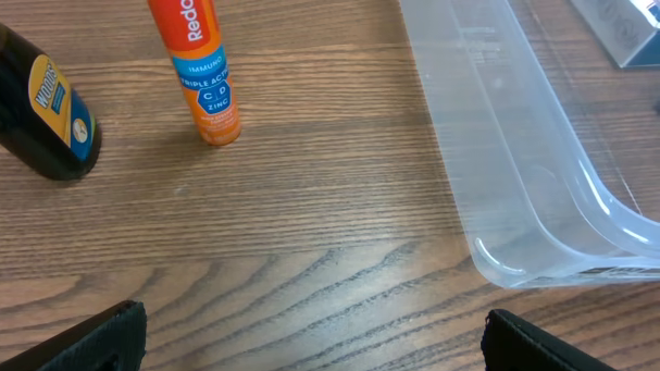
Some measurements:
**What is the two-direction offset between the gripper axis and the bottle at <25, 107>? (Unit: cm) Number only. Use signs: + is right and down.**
(-13.5, -3.8)

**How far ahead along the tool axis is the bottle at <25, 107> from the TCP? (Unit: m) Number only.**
0.095

